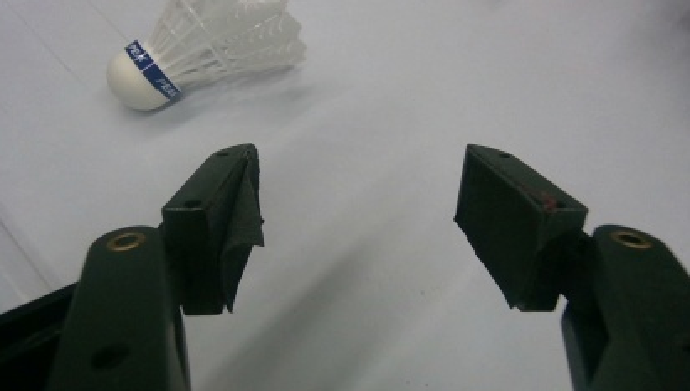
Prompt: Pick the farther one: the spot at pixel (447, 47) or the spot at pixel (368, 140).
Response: the spot at pixel (447, 47)

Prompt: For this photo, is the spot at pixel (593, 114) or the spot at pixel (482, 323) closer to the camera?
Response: the spot at pixel (482, 323)

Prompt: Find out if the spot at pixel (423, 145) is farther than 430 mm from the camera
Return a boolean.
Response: false

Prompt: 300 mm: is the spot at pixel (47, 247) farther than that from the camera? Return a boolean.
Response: false

